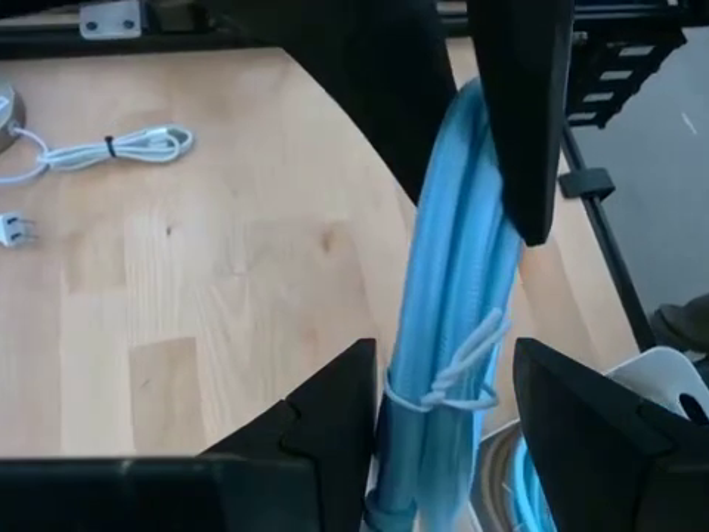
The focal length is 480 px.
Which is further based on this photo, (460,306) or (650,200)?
(650,200)

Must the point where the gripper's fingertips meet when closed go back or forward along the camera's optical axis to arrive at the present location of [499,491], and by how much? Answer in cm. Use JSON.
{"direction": "forward", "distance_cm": 20.8}

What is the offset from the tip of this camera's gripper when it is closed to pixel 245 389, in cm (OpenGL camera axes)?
(-10.2, -7.4, -26.5)

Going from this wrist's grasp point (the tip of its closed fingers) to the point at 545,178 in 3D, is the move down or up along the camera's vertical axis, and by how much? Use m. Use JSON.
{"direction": "up", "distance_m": 0.037}

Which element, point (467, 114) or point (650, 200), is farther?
point (650, 200)

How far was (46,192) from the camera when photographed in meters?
0.418

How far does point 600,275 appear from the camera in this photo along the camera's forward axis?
0.432 meters

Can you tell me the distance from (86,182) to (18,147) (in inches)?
2.57

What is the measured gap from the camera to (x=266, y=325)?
0.392 m

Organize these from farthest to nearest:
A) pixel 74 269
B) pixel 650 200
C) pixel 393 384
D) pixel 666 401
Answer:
pixel 650 200
pixel 74 269
pixel 666 401
pixel 393 384

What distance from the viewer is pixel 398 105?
3.47 inches

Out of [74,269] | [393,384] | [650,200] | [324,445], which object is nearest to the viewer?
[324,445]

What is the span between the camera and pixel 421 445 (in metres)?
0.083

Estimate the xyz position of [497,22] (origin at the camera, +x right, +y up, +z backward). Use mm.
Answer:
(22, 37, -72)

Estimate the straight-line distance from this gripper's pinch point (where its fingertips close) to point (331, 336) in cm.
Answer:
29.0

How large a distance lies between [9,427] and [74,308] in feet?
0.297

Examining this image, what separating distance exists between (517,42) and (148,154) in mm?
418

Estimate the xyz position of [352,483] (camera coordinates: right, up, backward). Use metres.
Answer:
(0.000, -0.036, -0.078)

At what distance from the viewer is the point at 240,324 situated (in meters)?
0.391

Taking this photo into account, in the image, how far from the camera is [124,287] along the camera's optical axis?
39.5 centimetres

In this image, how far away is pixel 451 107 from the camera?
3.70 inches

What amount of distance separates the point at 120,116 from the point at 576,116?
60.0cm

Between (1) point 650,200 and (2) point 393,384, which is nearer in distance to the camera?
(2) point 393,384

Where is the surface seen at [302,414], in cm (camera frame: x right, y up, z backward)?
(-0.7, -2.2, -7.0)

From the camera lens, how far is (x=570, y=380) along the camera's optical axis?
0.256 ft

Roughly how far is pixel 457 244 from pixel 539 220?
20 millimetres

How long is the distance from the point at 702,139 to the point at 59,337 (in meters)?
2.002
